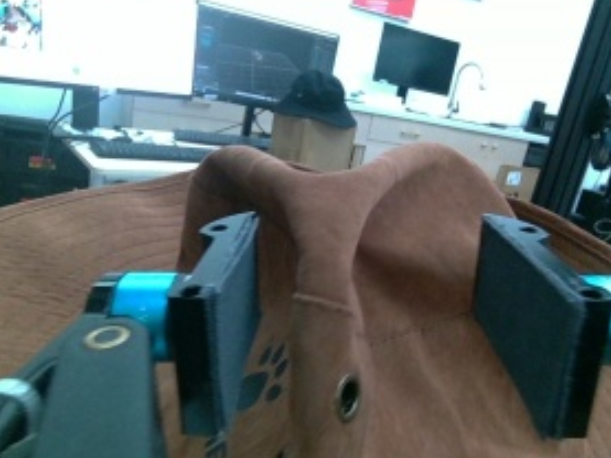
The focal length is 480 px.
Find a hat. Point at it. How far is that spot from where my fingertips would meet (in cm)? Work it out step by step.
Where the fingertips would meet: pixel (362, 263), depth ≈ 11.4 cm
Hat: pixel (314, 102), depth ≈ 153.4 cm
Forward = object depth − fingertip depth = 153.4 − 11.4 = 142.0 cm
Right of the fingertips ≈ -3.5 cm
Down from the fingertips ≈ -42.2 cm
Total distance = √(forward² + right² + down²) = √(142.0² + (-3.5)² + (-42.2)²) = 148.2 cm
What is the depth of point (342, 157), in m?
1.656
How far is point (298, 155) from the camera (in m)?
1.521
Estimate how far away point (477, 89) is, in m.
3.511
